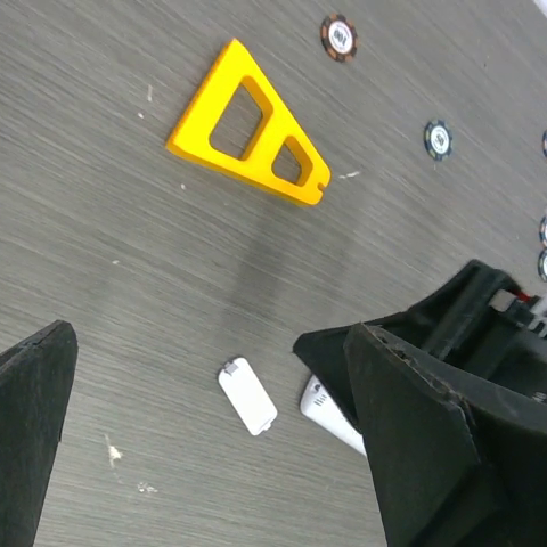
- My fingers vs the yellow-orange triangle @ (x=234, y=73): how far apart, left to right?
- 0.8 cm right to line up with the yellow-orange triangle.
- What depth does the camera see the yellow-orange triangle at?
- Approximately 35.3 cm.
